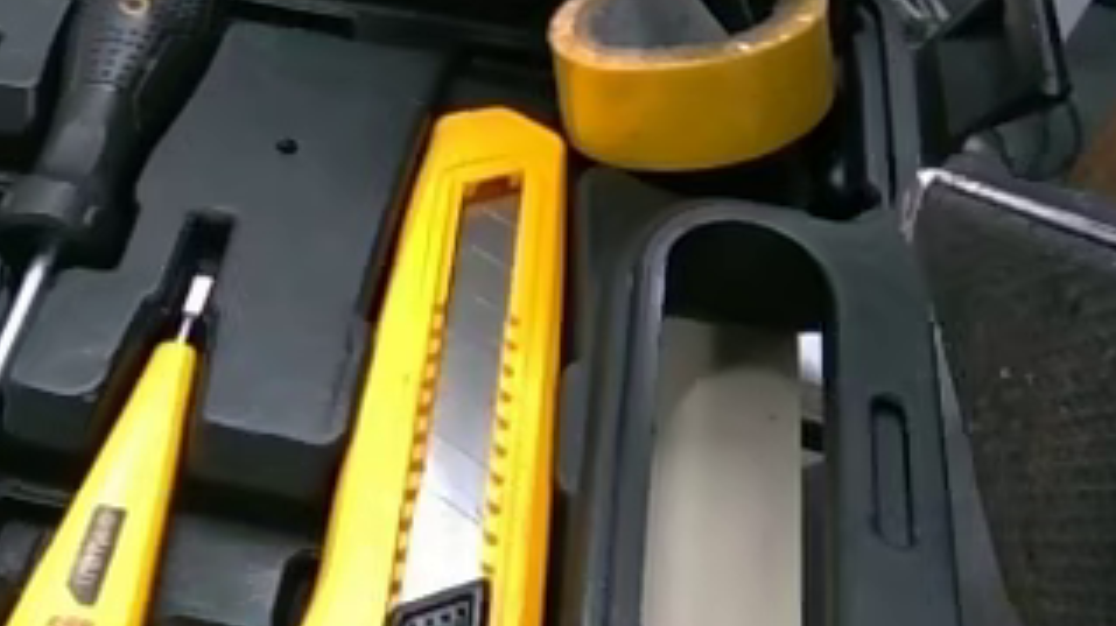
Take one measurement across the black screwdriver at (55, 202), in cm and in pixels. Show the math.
Actual size ≈ 1.8 cm
Edge pixels: (19, 184), (119, 233)
Apparent size = √((119 - 19)² + (233 - 184)²) = 111 px
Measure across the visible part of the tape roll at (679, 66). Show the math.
Actual size ≈ 4.5 cm
Edge pixels: (554, 66), (830, 66)
Apparent size = 830 - 554 = 276 px
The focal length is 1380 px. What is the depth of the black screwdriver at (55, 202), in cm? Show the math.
Depth = focal length · actual size / apparent size = 1380 · 1.8 / 111 = 22.4 cm
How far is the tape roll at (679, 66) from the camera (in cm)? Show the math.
Depth = focal length · actual size / apparent size = 1380 · 4.5 / 276 = 22.5 cm
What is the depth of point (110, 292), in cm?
21.3
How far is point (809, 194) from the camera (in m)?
0.235
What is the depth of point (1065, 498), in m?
0.081
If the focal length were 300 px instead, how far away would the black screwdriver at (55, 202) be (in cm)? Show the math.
Depth = focal length · actual size / apparent size = 300 · 1.8 / 111 = 4.9 cm
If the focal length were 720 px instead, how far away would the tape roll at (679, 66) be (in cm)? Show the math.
Depth = focal length · actual size / apparent size = 720 · 4.5 / 276 = 11.7 cm
